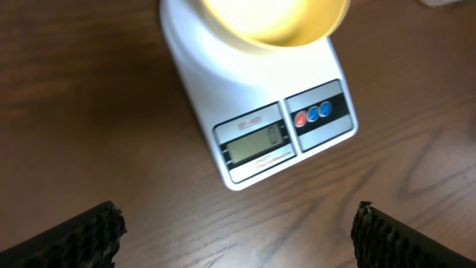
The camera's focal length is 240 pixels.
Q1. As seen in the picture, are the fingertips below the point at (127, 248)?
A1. no

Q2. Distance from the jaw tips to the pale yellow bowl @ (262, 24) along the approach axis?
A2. about 15.8 centimeters

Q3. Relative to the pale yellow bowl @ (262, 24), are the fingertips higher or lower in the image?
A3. lower

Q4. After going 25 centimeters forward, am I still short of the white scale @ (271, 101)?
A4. no

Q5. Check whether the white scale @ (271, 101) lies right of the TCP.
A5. yes

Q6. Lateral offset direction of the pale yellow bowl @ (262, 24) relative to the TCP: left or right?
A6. right

